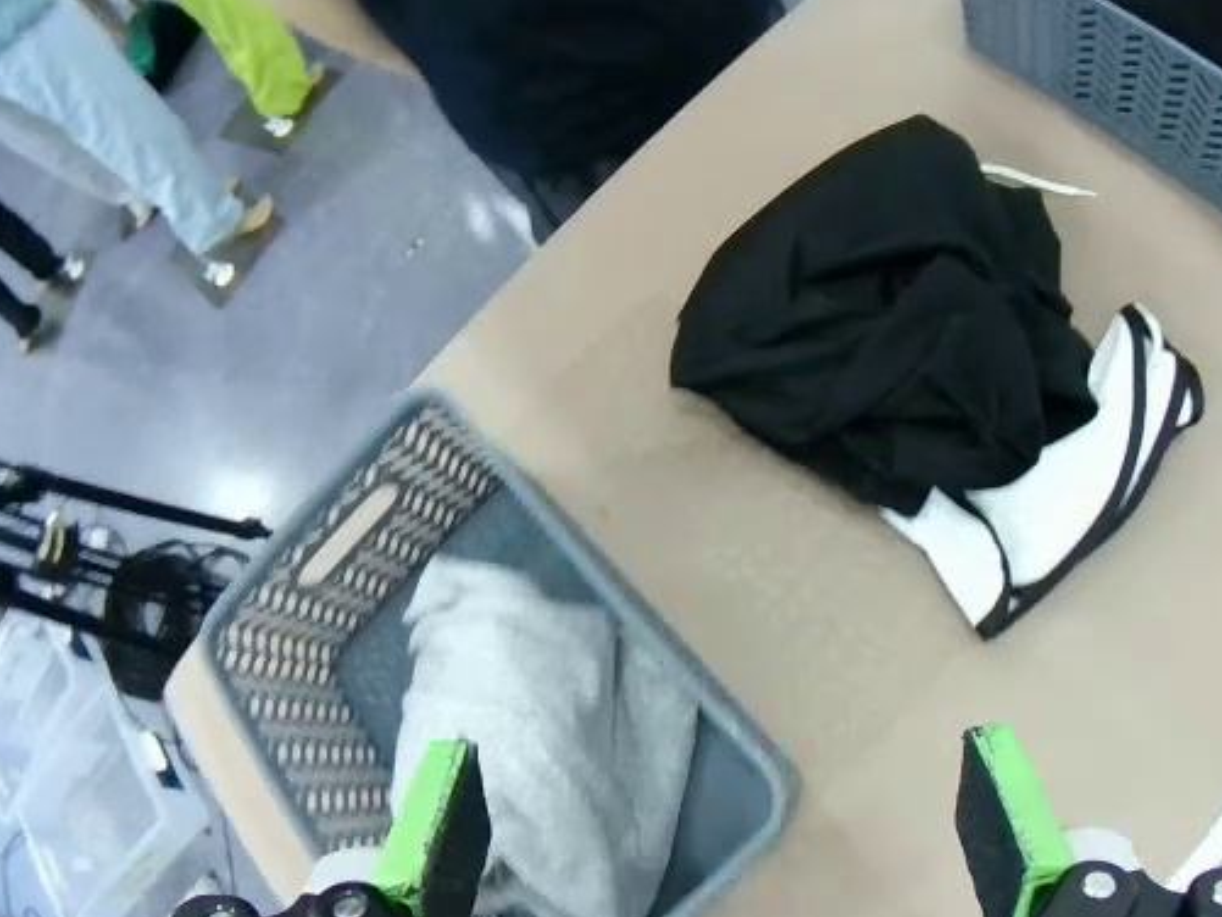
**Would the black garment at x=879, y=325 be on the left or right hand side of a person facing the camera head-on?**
left

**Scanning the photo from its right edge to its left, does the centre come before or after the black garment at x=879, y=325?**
after

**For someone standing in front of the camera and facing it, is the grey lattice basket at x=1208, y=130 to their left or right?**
left

